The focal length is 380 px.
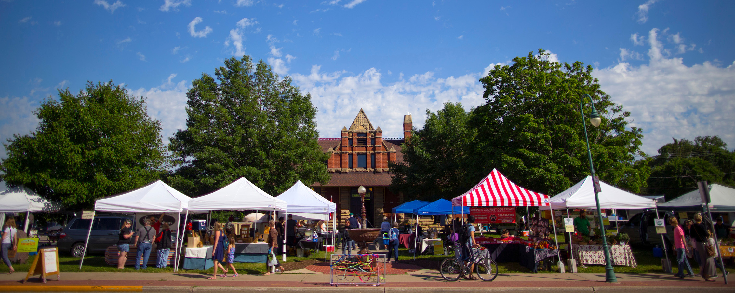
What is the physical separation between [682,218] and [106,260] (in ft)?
62.0

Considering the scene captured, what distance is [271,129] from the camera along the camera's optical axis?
2452 centimetres

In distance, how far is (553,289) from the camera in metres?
8.95

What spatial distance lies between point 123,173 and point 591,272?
2087 cm

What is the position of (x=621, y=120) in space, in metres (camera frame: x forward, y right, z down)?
(20.70, 13.79, -1.42)

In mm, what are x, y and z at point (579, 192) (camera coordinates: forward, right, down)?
(12344, 6873, 1490)

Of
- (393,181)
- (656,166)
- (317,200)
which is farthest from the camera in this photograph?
(656,166)

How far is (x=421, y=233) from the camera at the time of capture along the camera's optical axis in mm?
19797

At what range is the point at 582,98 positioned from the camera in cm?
1190

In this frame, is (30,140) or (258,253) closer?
(258,253)

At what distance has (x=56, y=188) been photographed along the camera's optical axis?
17.3 meters

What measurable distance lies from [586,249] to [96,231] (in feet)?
58.1

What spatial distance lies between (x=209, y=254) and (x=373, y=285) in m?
5.79

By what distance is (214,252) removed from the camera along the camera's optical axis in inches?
402

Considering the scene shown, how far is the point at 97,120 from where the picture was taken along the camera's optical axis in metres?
18.5

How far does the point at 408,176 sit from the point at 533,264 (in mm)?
18356

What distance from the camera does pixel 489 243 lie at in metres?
12.0

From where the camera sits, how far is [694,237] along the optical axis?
10039 millimetres

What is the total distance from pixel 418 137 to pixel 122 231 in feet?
72.4

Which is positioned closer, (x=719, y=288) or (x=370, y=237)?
(x=719, y=288)

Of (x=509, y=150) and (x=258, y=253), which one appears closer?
(x=258, y=253)

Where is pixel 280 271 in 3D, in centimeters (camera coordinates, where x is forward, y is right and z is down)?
(1145, -262, 375)

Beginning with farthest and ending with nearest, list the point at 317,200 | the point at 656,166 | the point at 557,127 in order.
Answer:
the point at 656,166
the point at 557,127
the point at 317,200
